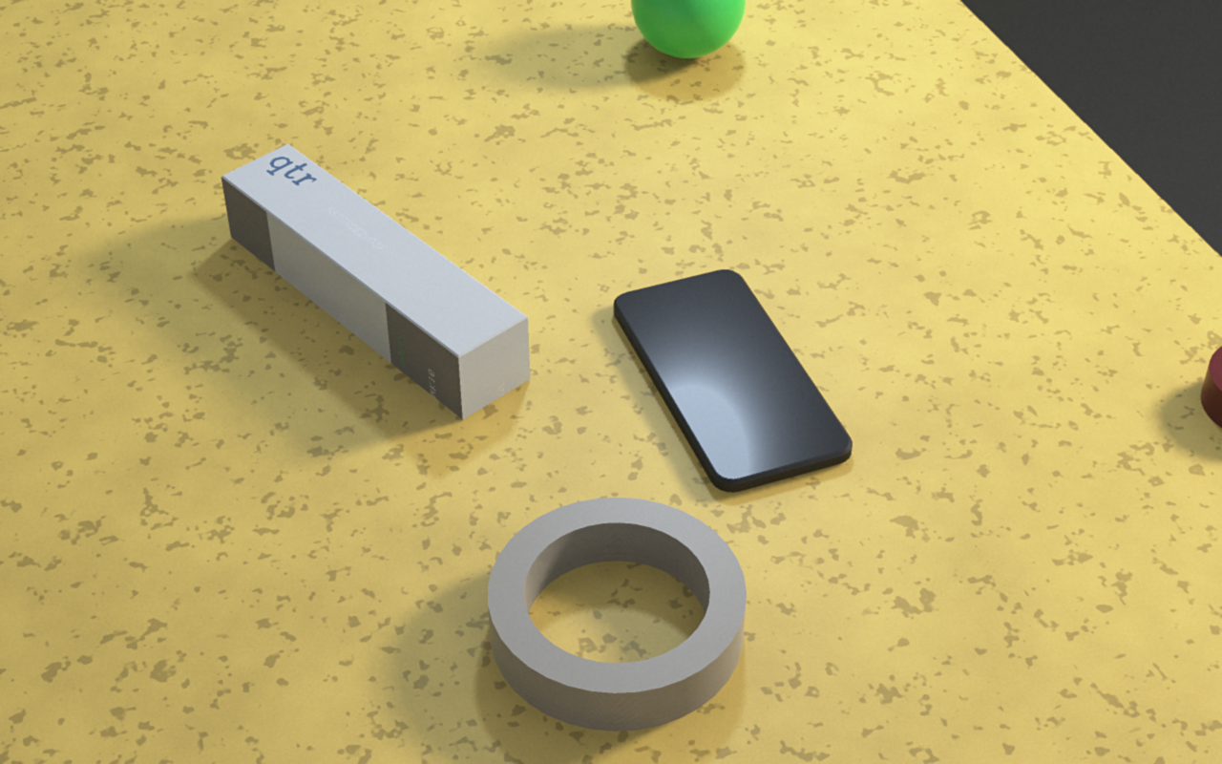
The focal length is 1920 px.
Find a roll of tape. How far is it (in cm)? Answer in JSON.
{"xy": [617, 684], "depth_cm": 74.6}
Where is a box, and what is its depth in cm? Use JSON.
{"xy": [379, 280], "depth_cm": 90.4}
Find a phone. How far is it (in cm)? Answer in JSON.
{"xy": [731, 381], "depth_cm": 89.9}
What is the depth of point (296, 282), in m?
0.957
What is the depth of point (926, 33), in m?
1.138
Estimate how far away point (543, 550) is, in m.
0.799
